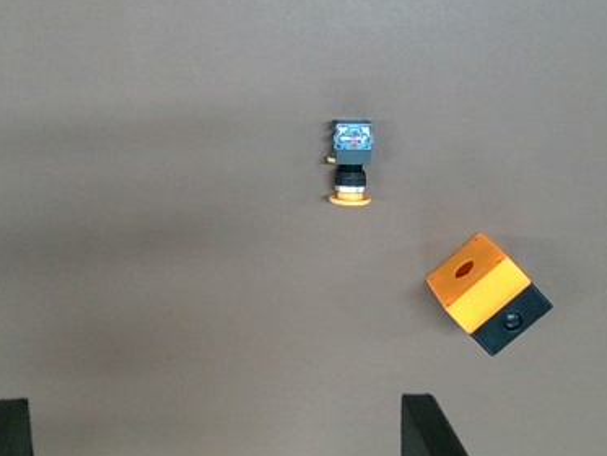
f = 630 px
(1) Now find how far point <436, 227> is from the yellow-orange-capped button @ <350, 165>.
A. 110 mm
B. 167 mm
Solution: A
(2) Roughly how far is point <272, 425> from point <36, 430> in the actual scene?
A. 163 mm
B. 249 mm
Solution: B
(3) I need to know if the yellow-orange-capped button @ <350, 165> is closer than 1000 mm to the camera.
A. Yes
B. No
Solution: A
